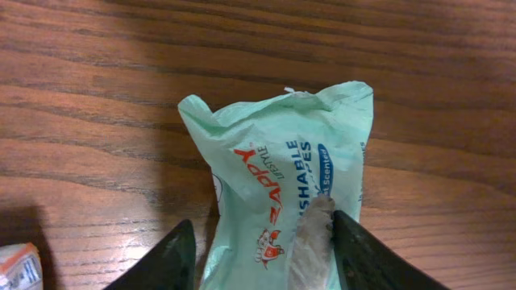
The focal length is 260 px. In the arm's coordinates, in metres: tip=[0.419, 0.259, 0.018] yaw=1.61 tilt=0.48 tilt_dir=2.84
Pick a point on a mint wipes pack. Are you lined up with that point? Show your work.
Mint wipes pack: pixel (282, 194)
Where the gripper would land: (254, 239)
Offset right in the image ≈ 0.010 m
Offset up in the image ≈ 0.017 m
Image right, in the arm's axes = (cos(yaw), sin(yaw)) = (cos(1.61), sin(1.61)) = (-0.039, 0.999)
Image up, in the arm's axes = (-sin(yaw), cos(yaw)) = (-0.999, -0.039)
Move = offset right × image right + offset up × image up = 0.010 × (-0.039, 0.999) + 0.017 × (-0.999, -0.039) = (-0.017, 0.009) m
New position = tip + move = (0.419, 0.259) + (-0.017, 0.009) = (0.402, 0.268) m
Length of the move = √((-0.017)² + 0.009²) = 0.019 m
Lined up (within 0.02 m)? 0.019 < 0.02, so yes
